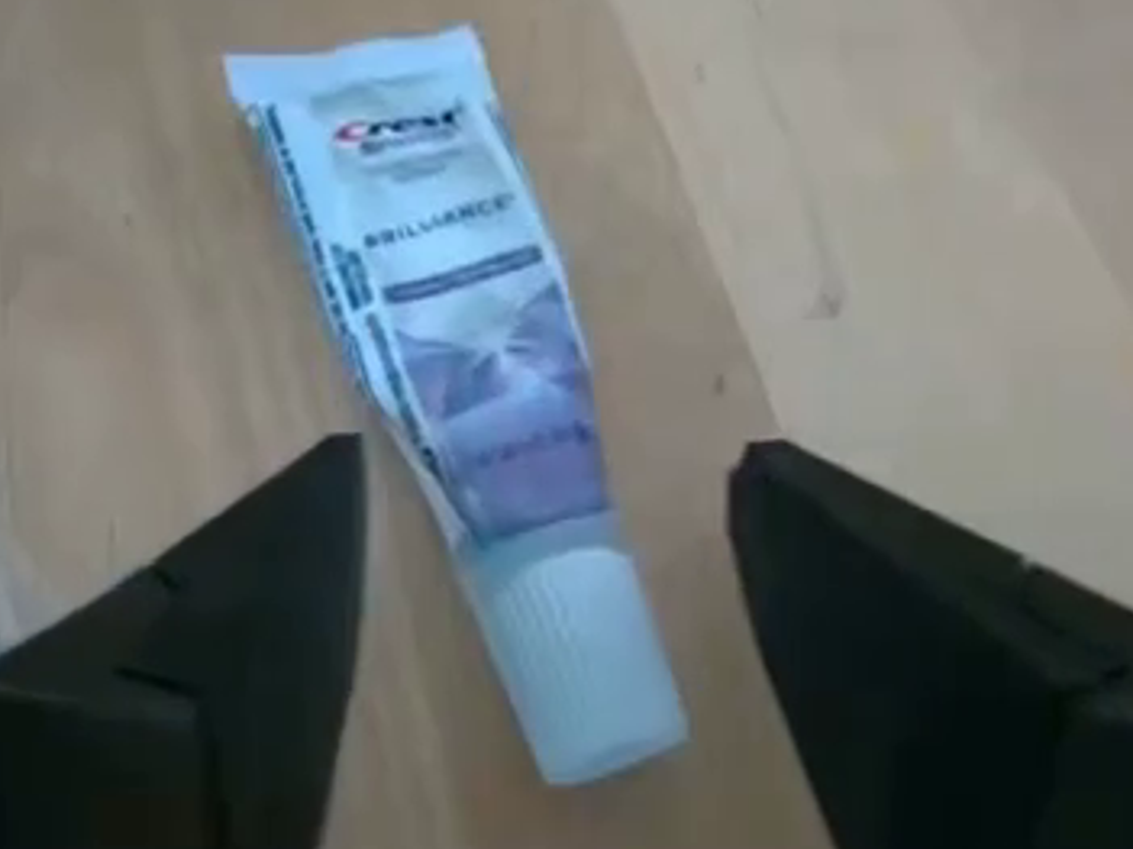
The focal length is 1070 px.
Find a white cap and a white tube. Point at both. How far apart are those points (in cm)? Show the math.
White cap: at (563, 614), depth ≈ 11.4 cm
White tube: at (379, 117), depth ≈ 14.0 cm
Gap in the image plane ≈ 6.2 cm
Depth gap = 14.0 − 11.4 = 2.6 cm
Distance = √(gap in the image plane² + depth gap²) = √(6.2² + 2.6²) = 6.7 cm
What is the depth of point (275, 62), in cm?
15.1
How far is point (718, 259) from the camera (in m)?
0.14
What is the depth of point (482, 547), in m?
0.12
